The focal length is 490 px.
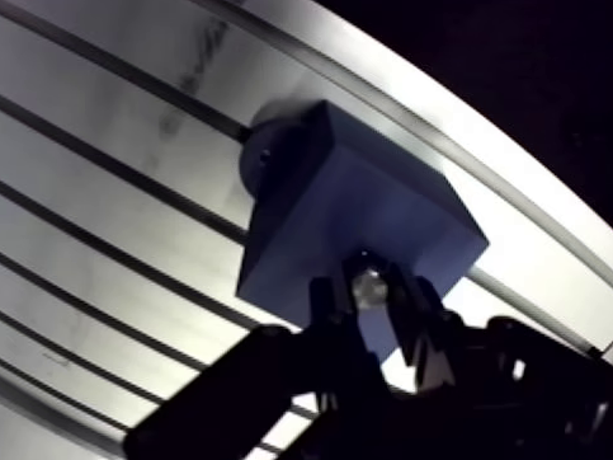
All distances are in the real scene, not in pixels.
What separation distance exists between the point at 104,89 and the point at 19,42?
0.058m

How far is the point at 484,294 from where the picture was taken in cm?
28.1

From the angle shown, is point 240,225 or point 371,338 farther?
point 240,225

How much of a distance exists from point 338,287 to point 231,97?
0.391 ft

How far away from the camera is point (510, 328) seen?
12.9 cm

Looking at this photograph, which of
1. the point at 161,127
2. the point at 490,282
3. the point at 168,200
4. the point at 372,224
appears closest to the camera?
the point at 372,224

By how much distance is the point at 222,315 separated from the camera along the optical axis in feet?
0.946

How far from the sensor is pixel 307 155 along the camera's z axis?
0.637ft

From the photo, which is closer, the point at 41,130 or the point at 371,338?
the point at 371,338

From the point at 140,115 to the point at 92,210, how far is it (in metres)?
0.064

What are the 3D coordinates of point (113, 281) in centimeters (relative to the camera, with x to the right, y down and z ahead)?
(-11.6, 3.1, 27.7)

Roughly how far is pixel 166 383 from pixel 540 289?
0.254 m

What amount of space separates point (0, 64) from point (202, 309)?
0.610ft

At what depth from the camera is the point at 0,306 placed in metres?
0.287

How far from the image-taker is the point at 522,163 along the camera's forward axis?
0.243m

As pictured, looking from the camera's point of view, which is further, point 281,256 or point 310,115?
point 310,115

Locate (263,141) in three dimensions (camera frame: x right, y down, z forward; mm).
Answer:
(-20, -41, 226)

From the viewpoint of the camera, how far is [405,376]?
30.9 cm

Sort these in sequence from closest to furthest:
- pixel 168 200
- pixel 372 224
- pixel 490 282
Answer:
pixel 372 224 < pixel 168 200 < pixel 490 282

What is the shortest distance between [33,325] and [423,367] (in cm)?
27.2

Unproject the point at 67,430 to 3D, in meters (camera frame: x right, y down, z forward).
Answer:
(-0.190, 0.161, 0.333)

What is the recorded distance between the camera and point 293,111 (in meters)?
0.232

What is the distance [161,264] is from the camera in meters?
0.270
